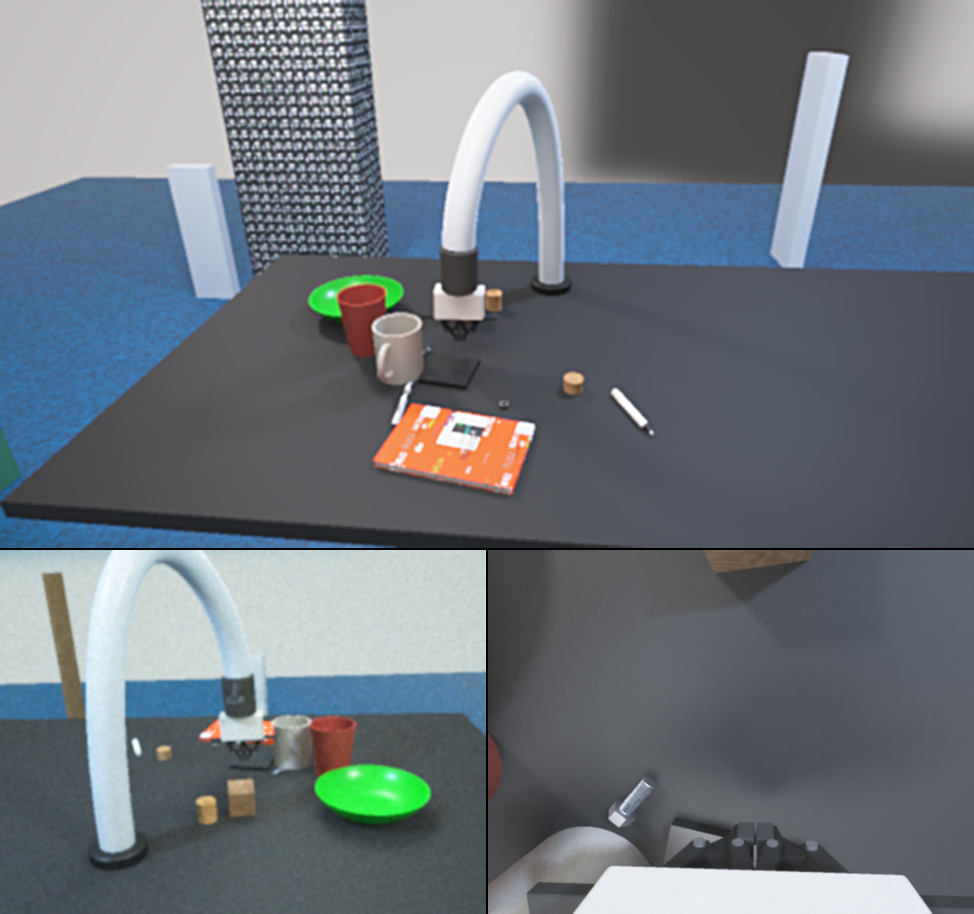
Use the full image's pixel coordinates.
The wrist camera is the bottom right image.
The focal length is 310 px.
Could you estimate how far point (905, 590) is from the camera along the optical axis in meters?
0.140

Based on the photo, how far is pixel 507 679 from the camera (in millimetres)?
171

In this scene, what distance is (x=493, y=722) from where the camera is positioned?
6.96 inches

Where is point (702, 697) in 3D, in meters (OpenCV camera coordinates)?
(-0.014, -0.018, 0.161)

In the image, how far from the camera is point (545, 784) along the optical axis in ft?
0.594

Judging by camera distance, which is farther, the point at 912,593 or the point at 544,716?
the point at 544,716

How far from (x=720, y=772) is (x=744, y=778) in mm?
14

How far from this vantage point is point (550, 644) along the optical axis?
0.164m

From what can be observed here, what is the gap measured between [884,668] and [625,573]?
0.135 meters

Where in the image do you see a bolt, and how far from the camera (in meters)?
[627,807], 0.167 meters

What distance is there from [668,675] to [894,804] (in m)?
0.138

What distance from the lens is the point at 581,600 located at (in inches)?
6.21

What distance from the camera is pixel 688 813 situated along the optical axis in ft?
0.575

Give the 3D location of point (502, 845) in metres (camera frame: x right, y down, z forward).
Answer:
(-0.137, 0.069, 0.193)

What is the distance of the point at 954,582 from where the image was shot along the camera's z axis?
13.7 centimetres

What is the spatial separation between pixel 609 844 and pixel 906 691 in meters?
0.176
